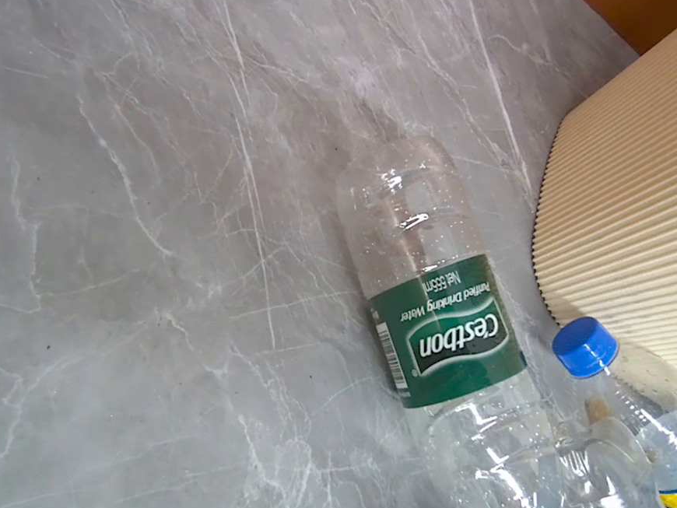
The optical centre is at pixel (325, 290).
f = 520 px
Taking the camera as the origin, where is the green label? Express it as x, y, z in inches along x right, y down, z forward. Answer: (2.5, 1.0, 9.4)
